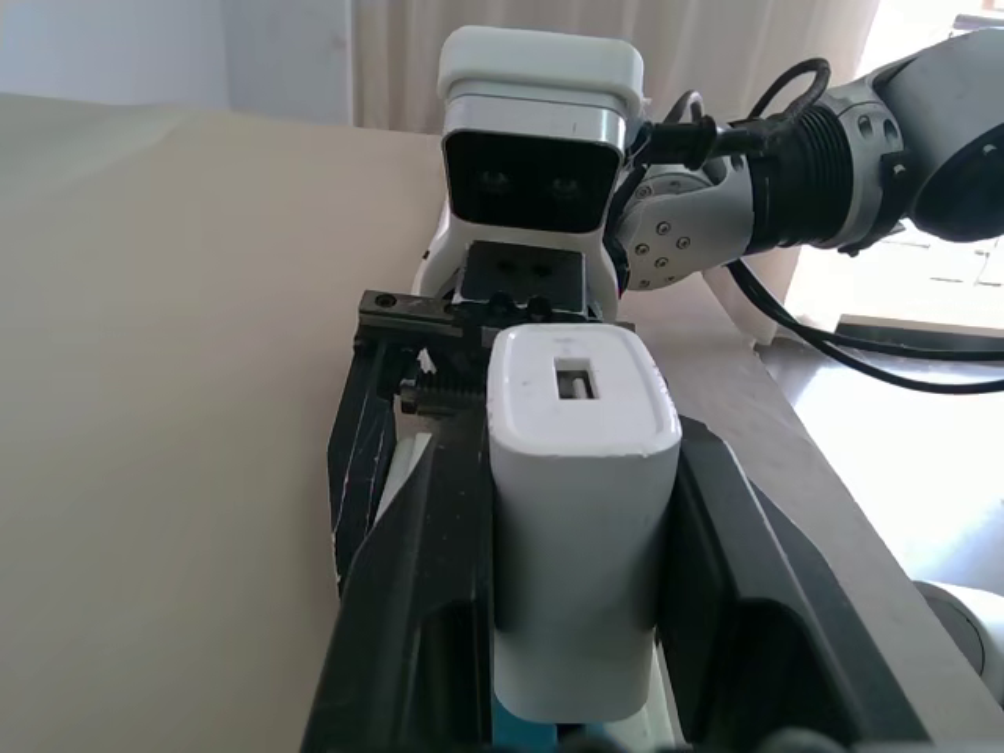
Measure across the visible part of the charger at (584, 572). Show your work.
True size ≈ 5.7 cm
Endpoints: (584, 327), (584, 722)
Apparent size = 722 - 327 = 395 px
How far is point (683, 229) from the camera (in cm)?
24.2
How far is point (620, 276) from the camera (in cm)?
23.8
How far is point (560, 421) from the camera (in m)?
0.07
